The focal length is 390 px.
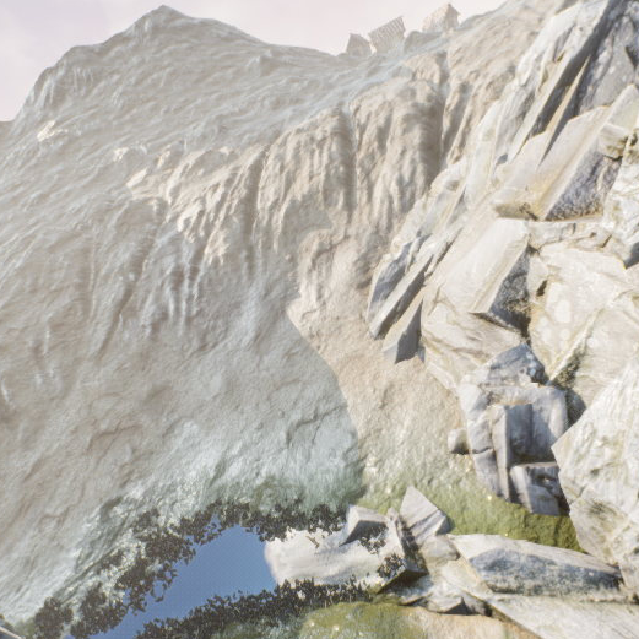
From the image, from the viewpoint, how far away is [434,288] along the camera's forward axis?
19.3m

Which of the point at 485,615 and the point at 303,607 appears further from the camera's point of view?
the point at 303,607

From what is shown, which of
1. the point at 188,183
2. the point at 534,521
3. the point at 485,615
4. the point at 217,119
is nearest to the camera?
the point at 485,615

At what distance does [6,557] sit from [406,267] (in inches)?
1006

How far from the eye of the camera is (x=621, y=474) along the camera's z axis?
932cm

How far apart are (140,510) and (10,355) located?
808 inches

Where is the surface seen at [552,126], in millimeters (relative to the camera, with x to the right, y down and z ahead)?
(9364, -7761, 16639)

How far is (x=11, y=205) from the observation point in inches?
2164

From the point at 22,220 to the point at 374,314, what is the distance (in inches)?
2082

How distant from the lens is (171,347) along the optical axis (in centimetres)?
2722

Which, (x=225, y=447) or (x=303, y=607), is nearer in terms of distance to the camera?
(x=303, y=607)

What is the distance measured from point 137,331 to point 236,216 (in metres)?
13.1

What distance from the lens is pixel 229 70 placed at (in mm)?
80198

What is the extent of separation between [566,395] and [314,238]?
67.4ft

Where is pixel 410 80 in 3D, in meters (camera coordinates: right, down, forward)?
(8.59, -22.90, 38.89)

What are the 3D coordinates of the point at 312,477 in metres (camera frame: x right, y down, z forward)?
(-0.34, 6.67, 16.34)

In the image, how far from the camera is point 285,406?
20502mm

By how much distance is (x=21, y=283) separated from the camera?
121ft

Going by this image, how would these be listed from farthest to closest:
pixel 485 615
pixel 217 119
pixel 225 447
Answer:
pixel 217 119 > pixel 225 447 > pixel 485 615

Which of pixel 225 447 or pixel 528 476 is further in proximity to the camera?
pixel 225 447

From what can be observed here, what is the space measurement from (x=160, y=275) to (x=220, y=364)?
12181 mm

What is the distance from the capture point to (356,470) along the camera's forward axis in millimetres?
15759

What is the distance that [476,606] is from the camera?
10175 millimetres
